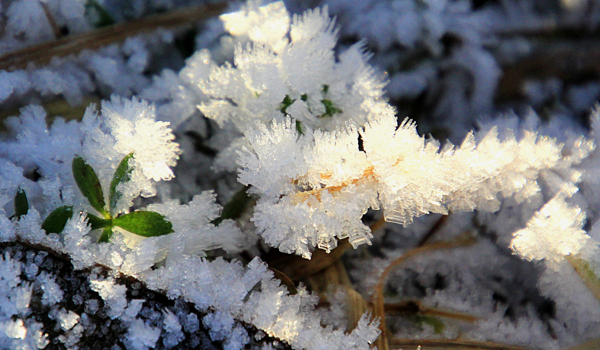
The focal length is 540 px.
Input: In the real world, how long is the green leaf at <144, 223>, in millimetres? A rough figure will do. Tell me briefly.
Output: Somewhere around 10 millimetres.
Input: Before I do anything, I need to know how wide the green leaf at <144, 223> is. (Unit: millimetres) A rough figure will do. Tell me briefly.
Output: Looks like 4 millimetres.
